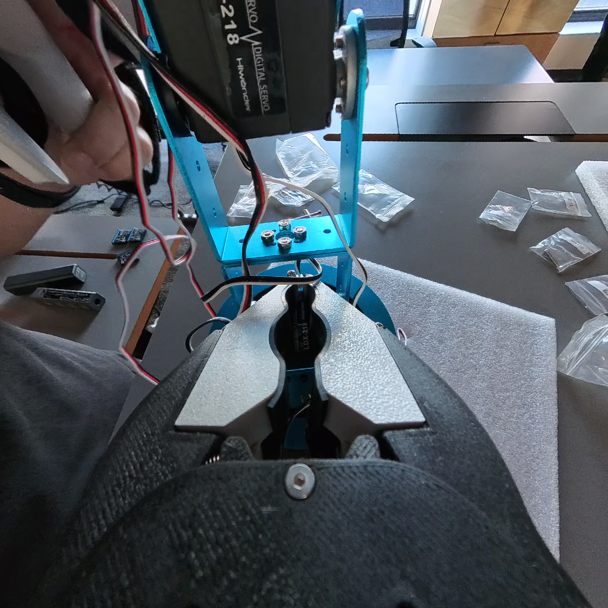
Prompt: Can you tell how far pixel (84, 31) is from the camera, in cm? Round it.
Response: The depth is 11 centimetres.

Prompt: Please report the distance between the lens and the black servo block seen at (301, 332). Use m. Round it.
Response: Estimated at 0.13 metres.

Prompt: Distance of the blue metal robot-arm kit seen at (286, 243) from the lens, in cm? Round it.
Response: Somewhere near 11 centimetres.

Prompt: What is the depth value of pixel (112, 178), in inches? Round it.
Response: That's 6 inches.

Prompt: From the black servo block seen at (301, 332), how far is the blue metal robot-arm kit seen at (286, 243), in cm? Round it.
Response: It comes to 5 centimetres.

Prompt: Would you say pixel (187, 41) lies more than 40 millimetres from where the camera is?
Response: yep

